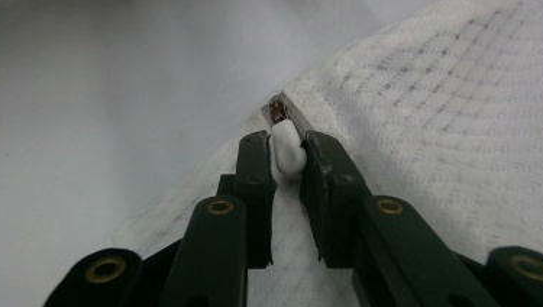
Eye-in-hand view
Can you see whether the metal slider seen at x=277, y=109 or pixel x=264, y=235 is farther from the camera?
I think the metal slider seen at x=277, y=109.
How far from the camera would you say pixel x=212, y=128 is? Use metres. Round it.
Somewhere near 0.13 metres.
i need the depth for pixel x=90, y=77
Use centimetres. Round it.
The camera is 16 centimetres from pixel x=90, y=77.
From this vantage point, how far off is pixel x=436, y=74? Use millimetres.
102 millimetres or so.
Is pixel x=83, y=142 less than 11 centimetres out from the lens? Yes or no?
no
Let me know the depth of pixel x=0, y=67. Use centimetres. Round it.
Somewhere near 18 centimetres.
